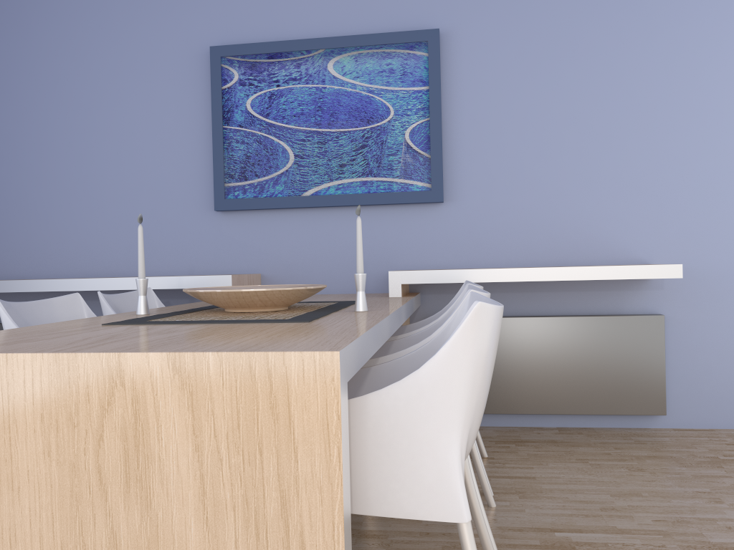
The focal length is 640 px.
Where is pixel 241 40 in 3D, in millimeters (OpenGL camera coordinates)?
(-695, 1304, -3531)

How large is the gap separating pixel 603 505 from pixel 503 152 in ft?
6.00

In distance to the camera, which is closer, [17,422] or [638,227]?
[17,422]

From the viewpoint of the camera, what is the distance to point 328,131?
11.2 feet

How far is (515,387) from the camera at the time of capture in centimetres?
327

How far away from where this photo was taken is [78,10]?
12.0ft

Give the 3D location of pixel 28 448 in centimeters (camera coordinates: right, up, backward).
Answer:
(-63, -32, -118)

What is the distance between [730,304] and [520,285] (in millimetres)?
1034

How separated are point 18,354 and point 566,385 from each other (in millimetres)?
2672

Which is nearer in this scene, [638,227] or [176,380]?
[176,380]

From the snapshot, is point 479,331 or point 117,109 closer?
point 479,331

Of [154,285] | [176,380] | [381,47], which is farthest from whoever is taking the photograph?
[381,47]

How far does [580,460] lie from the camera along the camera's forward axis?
2.75 metres

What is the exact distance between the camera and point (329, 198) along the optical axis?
3.40m

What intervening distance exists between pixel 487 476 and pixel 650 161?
181 centimetres

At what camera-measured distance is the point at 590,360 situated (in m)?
3.22

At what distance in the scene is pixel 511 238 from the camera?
334 cm

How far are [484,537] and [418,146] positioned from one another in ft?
7.08

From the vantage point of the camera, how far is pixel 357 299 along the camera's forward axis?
6.77 ft

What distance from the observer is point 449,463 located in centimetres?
123

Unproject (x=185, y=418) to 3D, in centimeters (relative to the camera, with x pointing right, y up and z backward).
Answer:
(-33, -26, -114)

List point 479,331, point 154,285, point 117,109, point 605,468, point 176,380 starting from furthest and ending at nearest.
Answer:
1. point 117,109
2. point 154,285
3. point 605,468
4. point 479,331
5. point 176,380

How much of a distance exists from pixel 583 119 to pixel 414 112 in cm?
87
